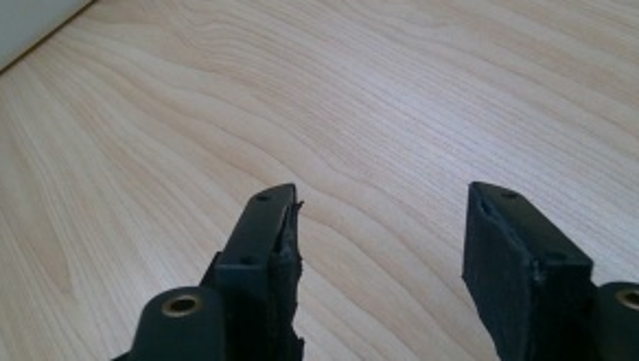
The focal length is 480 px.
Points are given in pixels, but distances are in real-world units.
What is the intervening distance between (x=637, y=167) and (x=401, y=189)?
0.095 meters

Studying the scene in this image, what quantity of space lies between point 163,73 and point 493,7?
20.0 cm

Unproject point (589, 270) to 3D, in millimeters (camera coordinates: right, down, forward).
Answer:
(39, 13, 67)

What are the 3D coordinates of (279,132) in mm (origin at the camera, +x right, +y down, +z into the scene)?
(-21, -25, 251)

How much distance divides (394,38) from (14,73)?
284 mm

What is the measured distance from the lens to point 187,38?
1.040ft

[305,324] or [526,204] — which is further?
[305,324]

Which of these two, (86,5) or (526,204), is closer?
(526,204)

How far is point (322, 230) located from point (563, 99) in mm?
123

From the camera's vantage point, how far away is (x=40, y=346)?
230 mm

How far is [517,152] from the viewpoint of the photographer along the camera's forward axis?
20.2 centimetres

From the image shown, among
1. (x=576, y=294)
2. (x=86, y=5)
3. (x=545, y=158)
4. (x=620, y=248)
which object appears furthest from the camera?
(x=86, y=5)

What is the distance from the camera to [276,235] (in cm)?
8.2

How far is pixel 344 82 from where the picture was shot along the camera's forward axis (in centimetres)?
25.4

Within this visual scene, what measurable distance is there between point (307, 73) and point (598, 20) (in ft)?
0.486

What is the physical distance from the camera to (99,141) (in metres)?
0.292

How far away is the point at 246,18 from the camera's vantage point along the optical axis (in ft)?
1.009

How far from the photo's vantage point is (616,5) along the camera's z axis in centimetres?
22.3

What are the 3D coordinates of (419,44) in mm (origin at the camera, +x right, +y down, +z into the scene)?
(53, -72, 250)

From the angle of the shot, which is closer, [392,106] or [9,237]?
[392,106]

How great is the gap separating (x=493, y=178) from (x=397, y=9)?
0.122m

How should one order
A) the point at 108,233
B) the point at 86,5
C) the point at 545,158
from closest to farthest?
the point at 545,158
the point at 108,233
the point at 86,5

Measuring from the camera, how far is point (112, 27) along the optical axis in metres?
0.350
